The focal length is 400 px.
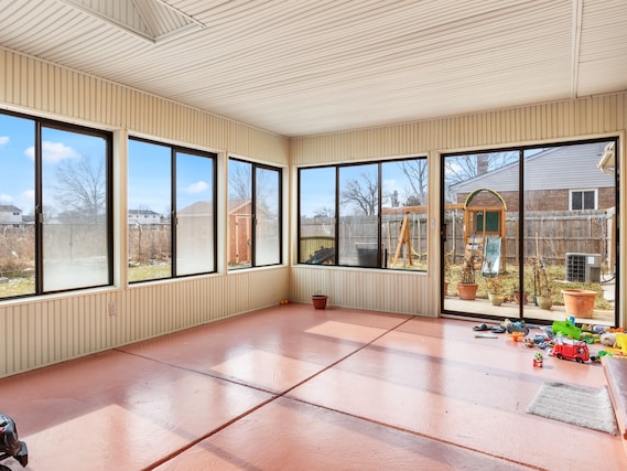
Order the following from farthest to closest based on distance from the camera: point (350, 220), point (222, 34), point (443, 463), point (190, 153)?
point (350, 220) > point (190, 153) > point (222, 34) > point (443, 463)

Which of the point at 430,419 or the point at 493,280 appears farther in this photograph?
the point at 493,280

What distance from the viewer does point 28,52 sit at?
12.2 feet

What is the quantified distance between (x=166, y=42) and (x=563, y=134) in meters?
4.90

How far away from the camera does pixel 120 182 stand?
466 centimetres

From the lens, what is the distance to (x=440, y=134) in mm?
6108

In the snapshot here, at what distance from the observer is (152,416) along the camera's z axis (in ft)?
9.48

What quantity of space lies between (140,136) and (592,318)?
660cm

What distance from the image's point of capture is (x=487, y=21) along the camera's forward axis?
10.5 feet

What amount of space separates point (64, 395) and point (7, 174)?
7.27ft

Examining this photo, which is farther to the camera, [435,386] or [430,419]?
[435,386]

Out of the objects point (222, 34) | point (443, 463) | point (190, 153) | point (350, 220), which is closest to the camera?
point (443, 463)

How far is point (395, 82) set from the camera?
4.56 metres

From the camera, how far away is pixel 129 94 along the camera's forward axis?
470 cm

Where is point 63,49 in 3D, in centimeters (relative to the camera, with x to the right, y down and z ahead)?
(-232, -173, 367)

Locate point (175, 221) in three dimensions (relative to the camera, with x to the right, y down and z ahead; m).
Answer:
(-1.90, -0.20, 5.48)

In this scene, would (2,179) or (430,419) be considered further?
(2,179)

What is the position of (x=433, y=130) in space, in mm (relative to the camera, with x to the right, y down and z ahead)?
(1840, -1604, 6162)

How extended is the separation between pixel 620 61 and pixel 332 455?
178 inches

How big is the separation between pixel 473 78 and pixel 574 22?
129 centimetres

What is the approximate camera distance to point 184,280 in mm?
5415

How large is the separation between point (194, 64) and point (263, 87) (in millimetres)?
932

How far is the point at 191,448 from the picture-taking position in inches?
98.1
